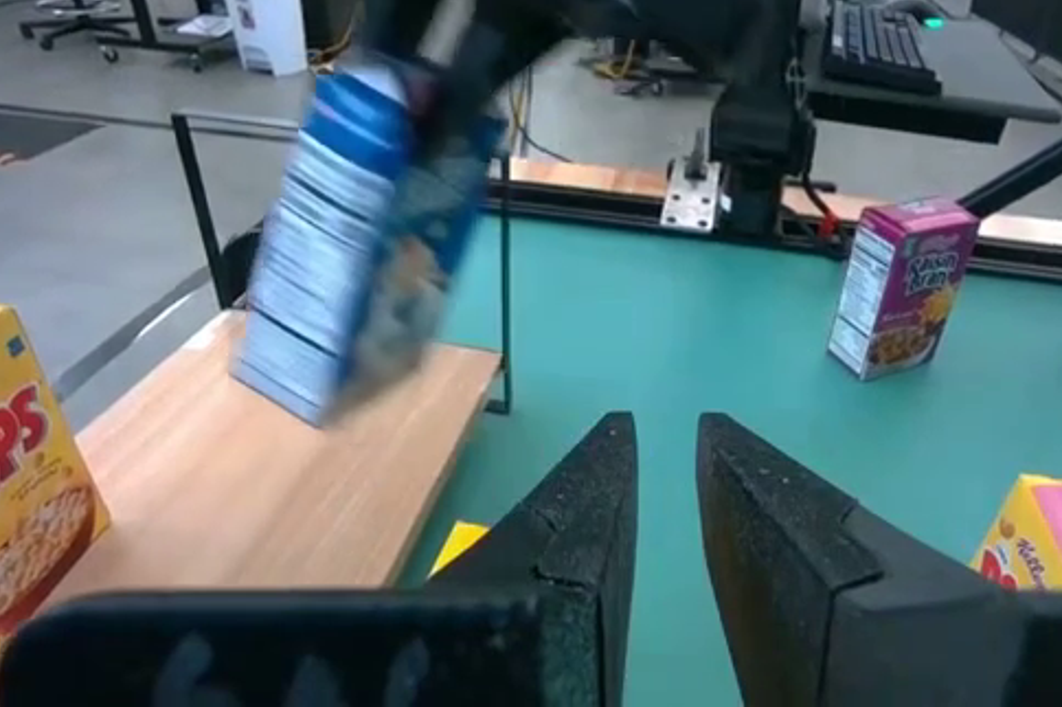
Q: Can the hand, opened 4.2 cm, get around the pink Raisin Bran cereal box at pixel [916, 236]?
A: nope
Q: depth from camera for the pink Raisin Bran cereal box at pixel [916, 236]
A: approximately 46.7 cm
Q: Longest side of the pink Raisin Bran cereal box at pixel [916, 236] — how long?
A: approximately 13.2 cm
